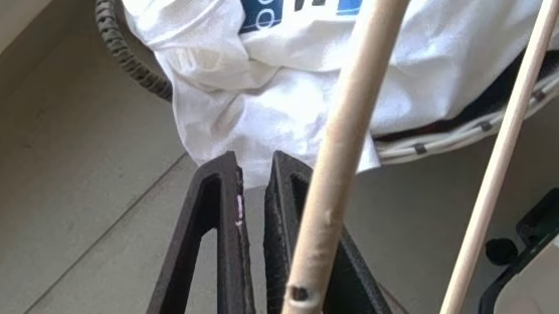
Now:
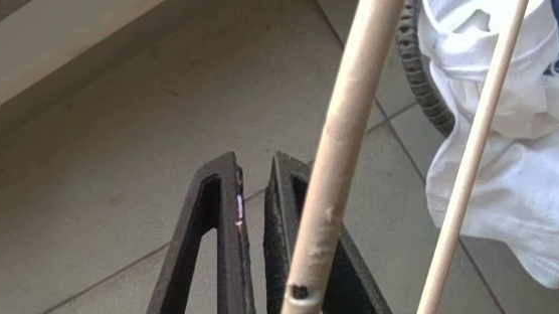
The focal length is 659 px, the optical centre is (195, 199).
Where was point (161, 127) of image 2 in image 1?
[22, 180]
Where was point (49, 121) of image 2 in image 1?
out of view
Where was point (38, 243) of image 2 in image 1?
out of view
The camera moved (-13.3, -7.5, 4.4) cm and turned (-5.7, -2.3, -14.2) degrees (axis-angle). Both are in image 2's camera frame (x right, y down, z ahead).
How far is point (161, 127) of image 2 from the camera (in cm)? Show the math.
In image 1: (22, 180)
Lens distortion: small
Corrected for the turn = (22, 180) rotated by (5.7, 2.3, 14.2) degrees = (66, 76)
Parallax in x = 66 - 161 = -95 px
Pixels from centre = 66 - 195 = -129 px
Depth = (focal length * move right - pixels from centre * move ahead) / parallax = (659 * (-13.3) - (-129) * 4.4) / (-95) = (-8764.7 - (-567.6)) / (-95) = -8197.1 / (-95) = 86.3 cm
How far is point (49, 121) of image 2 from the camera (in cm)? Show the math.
In image 1: out of view, so can't triangulate
Estimated depth ~ 90.4 cm
